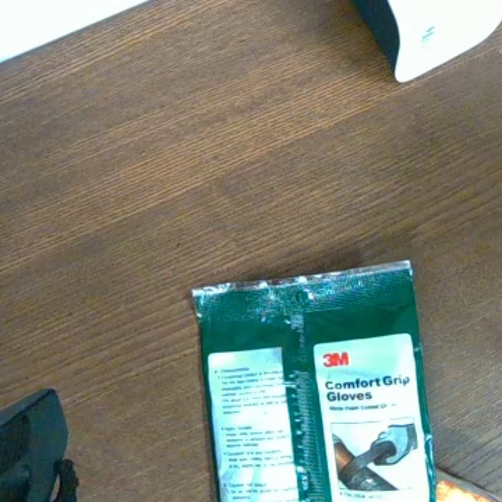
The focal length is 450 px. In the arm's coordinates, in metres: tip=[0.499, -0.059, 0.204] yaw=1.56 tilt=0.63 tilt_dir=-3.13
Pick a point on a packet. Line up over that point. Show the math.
Packet: at (310, 339)
Where the gripper would land: (295, 358)
Error right in the image ~ 0.010 m
Error up in the image ~ 0.012 m
Image right, in the arm's axes = (cos(yaw), sin(yaw)) = (cos(1.56), sin(1.56)) = (0.011, 1.000)
Image up, in the arm's axes = (-sin(yaw), cos(yaw)) = (-1.000, 0.011)
Move = error right * image right + error up * image up = 0.010 * (0.011, 1.000) + 0.012 * (-1.000, 0.011) = (-0.012, 0.010) m
New position = tip + move = (0.499, -0.059) + (-0.012, 0.010) = (0.487, -0.049) m
Length of the move = sqrt((-0.012)**2 + 0.010**2) = 0.016 m
Already lined up (within 0.02 m)? 0.016 < 0.02, so yes
